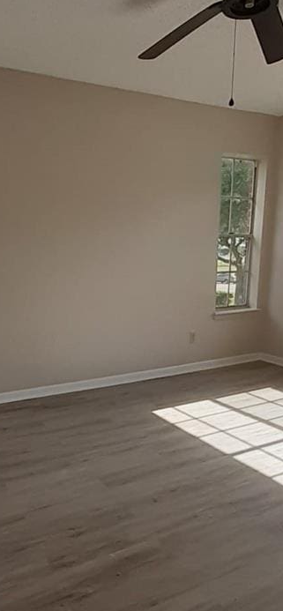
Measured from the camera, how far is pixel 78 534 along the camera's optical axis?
199 centimetres

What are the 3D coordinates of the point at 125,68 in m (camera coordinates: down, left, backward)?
(-1.81, 0.14, -3.56)

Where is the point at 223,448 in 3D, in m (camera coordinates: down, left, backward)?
(0.98, -0.55, -2.96)

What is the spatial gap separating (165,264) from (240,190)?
1325 mm

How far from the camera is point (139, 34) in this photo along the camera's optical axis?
2.99m

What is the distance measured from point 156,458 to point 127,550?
35.2 inches

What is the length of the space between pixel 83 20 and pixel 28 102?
1.02m

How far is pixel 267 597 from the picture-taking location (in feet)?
5.50

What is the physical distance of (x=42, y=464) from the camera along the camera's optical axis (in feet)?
8.74

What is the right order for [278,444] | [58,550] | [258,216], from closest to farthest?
1. [58,550]
2. [278,444]
3. [258,216]

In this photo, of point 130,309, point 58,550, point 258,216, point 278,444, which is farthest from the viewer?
point 258,216

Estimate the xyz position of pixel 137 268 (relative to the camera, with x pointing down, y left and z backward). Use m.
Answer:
(-0.34, 0.05, -4.32)

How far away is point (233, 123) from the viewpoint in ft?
15.7

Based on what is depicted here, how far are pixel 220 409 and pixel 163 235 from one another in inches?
70.4

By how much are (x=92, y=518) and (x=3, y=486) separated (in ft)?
2.00

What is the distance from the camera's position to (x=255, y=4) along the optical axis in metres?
2.05

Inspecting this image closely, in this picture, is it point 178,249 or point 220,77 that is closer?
point 220,77

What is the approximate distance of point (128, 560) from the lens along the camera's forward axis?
1841 mm

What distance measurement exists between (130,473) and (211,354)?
2.58m

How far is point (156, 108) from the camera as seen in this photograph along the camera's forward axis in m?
4.26

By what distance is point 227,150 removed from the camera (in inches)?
188

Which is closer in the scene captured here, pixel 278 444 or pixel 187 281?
pixel 278 444
